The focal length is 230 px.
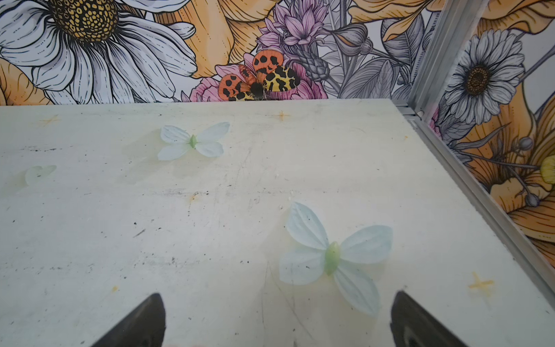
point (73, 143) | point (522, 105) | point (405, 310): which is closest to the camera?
point (405, 310)

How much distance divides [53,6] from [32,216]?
30.5 cm

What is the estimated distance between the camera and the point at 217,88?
433 mm

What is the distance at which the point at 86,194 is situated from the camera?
0.262 metres

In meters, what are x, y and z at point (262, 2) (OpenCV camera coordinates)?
(-0.024, -0.242, 0.348)

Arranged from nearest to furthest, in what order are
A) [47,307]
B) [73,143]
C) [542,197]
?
1. [47,307]
2. [542,197]
3. [73,143]

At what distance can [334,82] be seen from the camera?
0.431 meters

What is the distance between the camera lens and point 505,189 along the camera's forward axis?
29.9 centimetres

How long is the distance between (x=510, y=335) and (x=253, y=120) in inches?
13.82

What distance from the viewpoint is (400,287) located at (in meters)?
0.191

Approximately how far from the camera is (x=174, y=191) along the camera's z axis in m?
0.264

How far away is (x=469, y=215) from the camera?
9.46 inches

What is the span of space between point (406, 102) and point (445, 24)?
125 millimetres

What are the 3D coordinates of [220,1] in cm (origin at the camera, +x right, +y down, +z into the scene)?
(-8.6, -24.3, 34.6)

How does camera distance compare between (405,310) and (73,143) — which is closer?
(405,310)

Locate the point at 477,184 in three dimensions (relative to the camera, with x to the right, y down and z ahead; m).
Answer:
(0.275, 0.014, 0.314)

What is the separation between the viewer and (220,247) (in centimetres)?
21.6

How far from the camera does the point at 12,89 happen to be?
421 mm

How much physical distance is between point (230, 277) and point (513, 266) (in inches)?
9.90

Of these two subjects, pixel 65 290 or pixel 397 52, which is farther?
pixel 397 52

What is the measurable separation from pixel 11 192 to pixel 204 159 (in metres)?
0.217

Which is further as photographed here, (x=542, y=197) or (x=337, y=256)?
(x=542, y=197)

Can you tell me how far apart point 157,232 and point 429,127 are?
0.441 m
